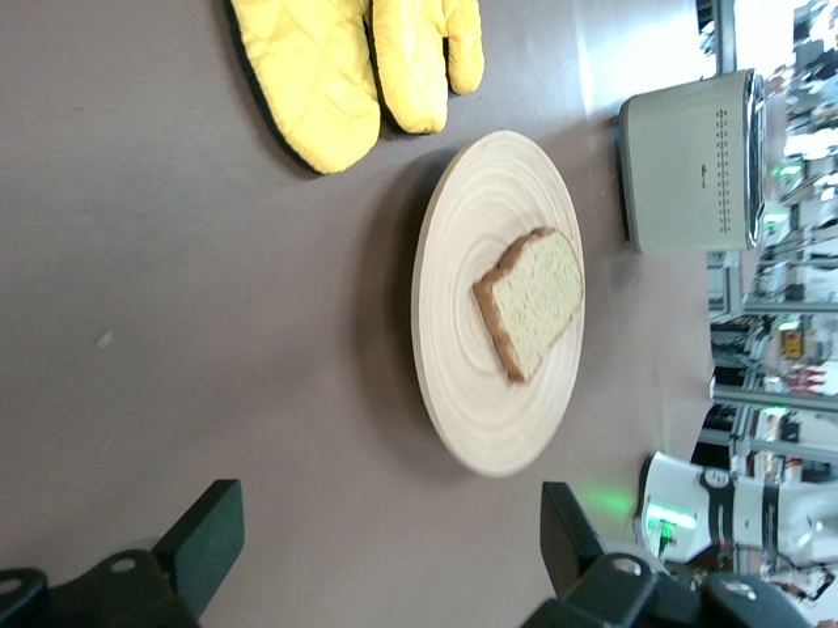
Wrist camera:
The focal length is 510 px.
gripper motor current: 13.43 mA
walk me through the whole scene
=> A slice of bread sits on a pale round plate on a grey-brown table, with yellow mitts and a light-coloured toaster nearby. Black gripper fingers show at the bottom edge. A white robot arm with a green light and a cluttered workspace are off to the right, and the view is rotated sideways.
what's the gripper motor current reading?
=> 13.43 mA
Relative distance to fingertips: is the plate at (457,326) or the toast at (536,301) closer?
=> the plate
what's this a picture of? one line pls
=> A wrist-camera view of a table with a slice of bread on a round plate, a toaster and yellow oven mitts.
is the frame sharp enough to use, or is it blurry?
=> Usable, slightly soft in the background
